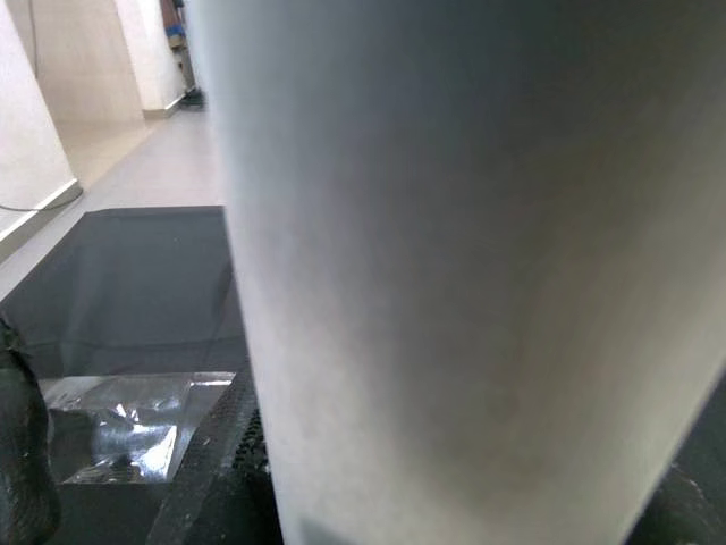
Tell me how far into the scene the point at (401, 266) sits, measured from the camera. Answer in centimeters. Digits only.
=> 4.6
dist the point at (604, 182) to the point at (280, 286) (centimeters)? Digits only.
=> 3.4
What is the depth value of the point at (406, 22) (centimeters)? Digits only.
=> 3.6
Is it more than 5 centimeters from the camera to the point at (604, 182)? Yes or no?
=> No
